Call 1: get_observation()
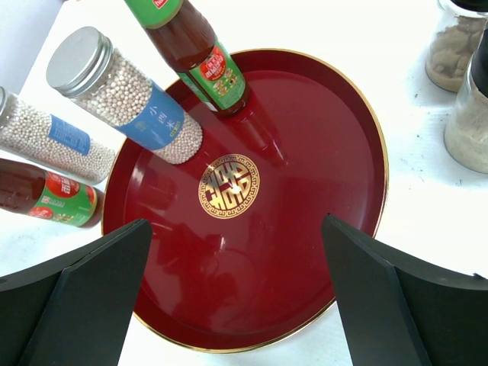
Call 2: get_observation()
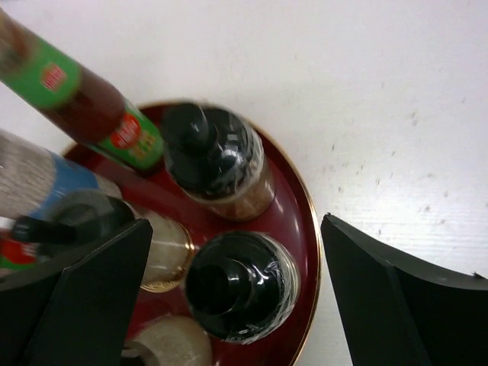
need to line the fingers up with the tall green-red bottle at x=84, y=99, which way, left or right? Left for the tall green-red bottle at x=84, y=99.
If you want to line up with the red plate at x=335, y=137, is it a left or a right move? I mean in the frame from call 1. I'm going with right.
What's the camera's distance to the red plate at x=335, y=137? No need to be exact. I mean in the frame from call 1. 28 cm.
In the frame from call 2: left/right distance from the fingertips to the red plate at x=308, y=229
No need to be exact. Just about 6 cm to the right.
